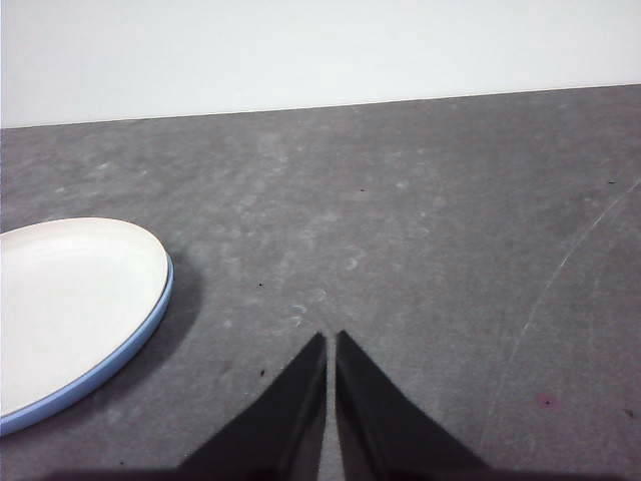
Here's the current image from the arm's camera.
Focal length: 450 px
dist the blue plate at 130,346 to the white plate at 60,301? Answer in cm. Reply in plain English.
The distance from the blue plate at 130,346 to the white plate at 60,301 is 12.3 cm.
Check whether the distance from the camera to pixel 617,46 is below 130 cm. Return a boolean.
True
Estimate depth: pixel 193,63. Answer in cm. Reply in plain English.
The camera sees pixel 193,63 at a depth of 71.6 cm.
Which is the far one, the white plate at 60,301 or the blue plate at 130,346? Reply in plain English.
Checking the white plate at 60,301 against the blue plate at 130,346, the farther from the camera turns out to be the white plate.
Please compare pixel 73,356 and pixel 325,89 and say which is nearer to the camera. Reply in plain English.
Between pixel 325,89 and pixel 73,356, the nearer to the camera turns out to be pixel 73,356.
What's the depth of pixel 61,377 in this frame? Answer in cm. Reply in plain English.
The distance between the camera and pixel 61,377 comes out to 28.2 cm.
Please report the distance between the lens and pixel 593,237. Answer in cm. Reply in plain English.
Pixel 593,237 has a depth from the camera of 35.0 cm.
